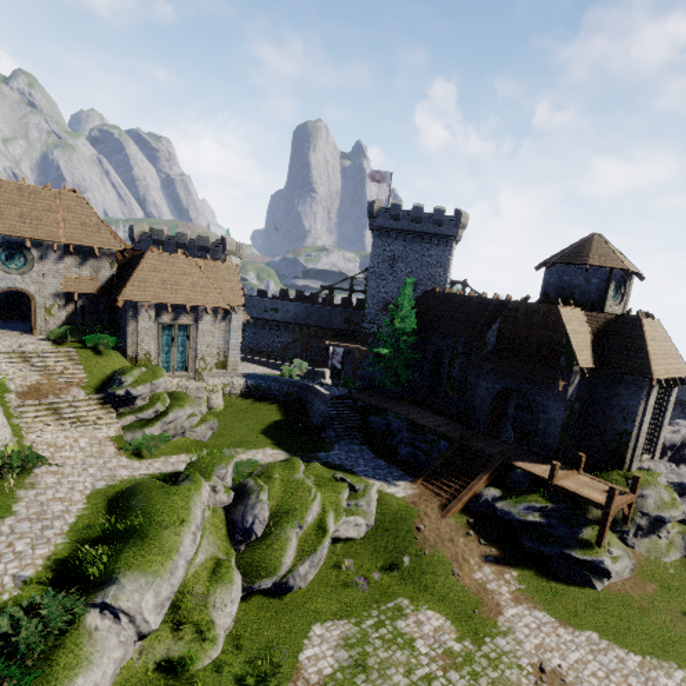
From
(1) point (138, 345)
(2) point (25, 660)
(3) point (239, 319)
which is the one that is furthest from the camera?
(3) point (239, 319)

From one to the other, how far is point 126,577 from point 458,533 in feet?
48.4

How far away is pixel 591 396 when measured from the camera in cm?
2568

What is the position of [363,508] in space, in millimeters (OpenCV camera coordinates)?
(1098, 8451, 21711)

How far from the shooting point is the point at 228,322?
37409 millimetres

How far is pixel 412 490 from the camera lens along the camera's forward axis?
78.4ft

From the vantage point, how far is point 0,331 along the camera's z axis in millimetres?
29545

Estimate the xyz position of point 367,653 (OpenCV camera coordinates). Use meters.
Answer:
(0.90, 11.09, 14.80)

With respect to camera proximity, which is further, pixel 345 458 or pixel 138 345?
pixel 138 345

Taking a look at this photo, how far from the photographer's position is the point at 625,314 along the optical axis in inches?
1021

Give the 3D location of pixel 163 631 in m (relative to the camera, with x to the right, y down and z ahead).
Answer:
(-5.76, 9.37, 14.06)

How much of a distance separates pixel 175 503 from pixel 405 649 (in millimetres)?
10039

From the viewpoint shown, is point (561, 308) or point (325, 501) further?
point (561, 308)

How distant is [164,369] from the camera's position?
32307 millimetres

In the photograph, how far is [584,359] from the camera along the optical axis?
2415 cm

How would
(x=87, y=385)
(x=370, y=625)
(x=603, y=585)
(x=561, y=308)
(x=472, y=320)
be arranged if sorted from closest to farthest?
(x=370, y=625)
(x=603, y=585)
(x=561, y=308)
(x=87, y=385)
(x=472, y=320)

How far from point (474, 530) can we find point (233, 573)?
11.9 meters

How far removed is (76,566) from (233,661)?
19.7 feet

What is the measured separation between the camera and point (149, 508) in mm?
16316

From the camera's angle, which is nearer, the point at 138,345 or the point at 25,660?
the point at 25,660

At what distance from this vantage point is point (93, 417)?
24845mm

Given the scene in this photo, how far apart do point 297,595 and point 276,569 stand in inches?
60.6

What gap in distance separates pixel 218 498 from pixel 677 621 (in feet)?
69.2
